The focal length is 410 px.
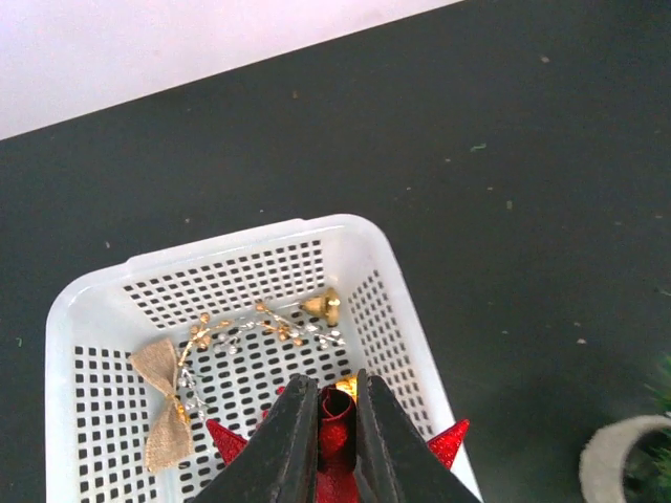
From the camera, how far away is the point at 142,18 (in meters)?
0.425

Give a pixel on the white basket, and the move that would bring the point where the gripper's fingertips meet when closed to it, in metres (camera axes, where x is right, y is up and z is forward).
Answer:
(225, 285), offset (-0.098, 0.006, 0.265)

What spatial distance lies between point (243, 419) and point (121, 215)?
256mm

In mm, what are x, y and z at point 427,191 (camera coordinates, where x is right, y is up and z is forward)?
(103, 73, 473)

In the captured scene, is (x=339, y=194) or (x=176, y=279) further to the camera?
(x=339, y=194)

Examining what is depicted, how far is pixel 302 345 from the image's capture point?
1.293 feet

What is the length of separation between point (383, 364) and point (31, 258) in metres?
0.376

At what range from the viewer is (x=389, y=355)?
34.3 cm

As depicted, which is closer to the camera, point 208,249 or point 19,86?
point 208,249

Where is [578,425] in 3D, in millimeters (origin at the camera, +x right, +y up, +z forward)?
(229, -163, 387)

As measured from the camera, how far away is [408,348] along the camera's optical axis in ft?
1.010

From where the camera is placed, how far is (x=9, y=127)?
46.8 centimetres

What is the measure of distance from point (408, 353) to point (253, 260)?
145 millimetres

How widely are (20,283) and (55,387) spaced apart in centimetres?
19.4

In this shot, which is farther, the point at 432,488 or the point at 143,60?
the point at 143,60

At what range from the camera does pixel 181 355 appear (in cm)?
38.0

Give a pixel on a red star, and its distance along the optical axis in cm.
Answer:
(338, 432), 8.4 cm

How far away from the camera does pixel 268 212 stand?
17.92 inches

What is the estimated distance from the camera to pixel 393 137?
49.8cm
